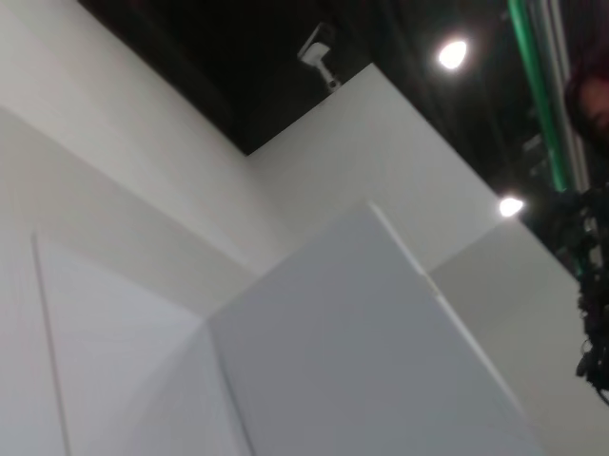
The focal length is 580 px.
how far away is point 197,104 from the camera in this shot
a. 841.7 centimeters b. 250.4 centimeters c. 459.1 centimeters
b
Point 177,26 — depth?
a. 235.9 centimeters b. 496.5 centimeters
a
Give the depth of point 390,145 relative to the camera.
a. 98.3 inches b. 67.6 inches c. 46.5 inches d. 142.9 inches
a
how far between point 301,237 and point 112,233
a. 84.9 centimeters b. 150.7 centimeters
b
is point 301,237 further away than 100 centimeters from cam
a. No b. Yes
b
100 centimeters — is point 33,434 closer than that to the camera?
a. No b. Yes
b
